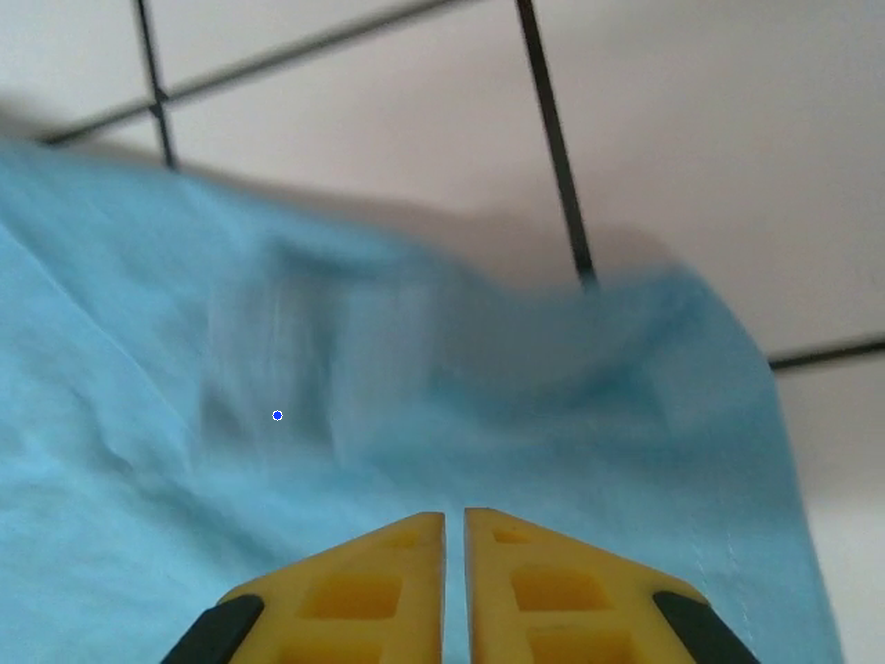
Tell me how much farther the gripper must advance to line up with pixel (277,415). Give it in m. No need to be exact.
About 0.05m
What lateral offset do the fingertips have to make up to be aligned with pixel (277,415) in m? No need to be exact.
Left 0.04m
